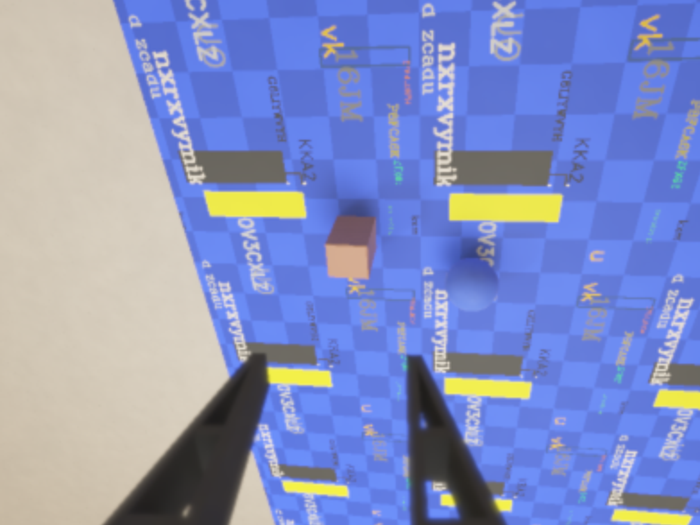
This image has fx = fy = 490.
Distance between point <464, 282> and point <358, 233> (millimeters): 117
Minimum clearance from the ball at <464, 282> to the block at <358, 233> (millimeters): 79
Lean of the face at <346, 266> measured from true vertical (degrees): 90
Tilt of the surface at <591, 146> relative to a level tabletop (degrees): 0
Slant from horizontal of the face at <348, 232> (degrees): 90
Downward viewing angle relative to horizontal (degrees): 54
